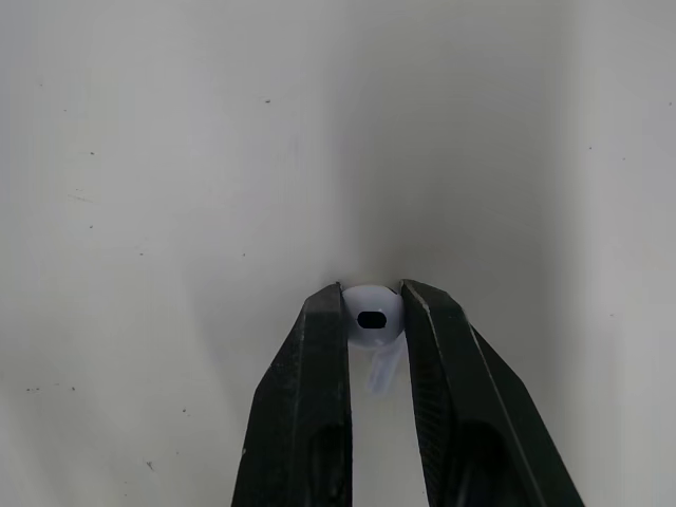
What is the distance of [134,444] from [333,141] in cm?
10.5

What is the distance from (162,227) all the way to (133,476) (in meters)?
0.082

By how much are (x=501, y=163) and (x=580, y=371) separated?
0.196 feet

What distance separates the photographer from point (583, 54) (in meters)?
0.085

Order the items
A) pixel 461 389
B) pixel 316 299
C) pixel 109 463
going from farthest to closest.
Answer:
pixel 109 463
pixel 316 299
pixel 461 389

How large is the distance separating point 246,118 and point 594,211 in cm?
8.2

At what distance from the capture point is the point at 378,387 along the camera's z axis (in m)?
0.103

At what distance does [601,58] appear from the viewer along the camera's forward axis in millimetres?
85

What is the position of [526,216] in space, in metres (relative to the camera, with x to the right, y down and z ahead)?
(0.044, -0.009, 0.095)

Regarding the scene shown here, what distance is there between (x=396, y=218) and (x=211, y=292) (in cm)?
4.9

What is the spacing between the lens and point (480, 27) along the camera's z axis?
84 millimetres

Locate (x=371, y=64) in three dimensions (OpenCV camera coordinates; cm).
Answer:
(0.7, -4.0, 8.6)

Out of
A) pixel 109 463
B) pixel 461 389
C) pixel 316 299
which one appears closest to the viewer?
pixel 461 389

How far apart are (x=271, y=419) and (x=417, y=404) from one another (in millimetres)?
32

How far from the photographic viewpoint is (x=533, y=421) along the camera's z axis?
2.39 inches

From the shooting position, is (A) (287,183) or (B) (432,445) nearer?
(B) (432,445)

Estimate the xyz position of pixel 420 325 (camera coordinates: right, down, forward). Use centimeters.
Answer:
(1.6, 1.4, 7.9)

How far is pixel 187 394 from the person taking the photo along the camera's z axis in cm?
11.4

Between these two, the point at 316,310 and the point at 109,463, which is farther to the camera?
the point at 109,463

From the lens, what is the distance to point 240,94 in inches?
3.49

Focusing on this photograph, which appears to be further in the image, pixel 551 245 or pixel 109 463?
pixel 109 463

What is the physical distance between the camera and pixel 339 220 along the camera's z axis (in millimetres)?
97

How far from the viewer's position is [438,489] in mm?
67
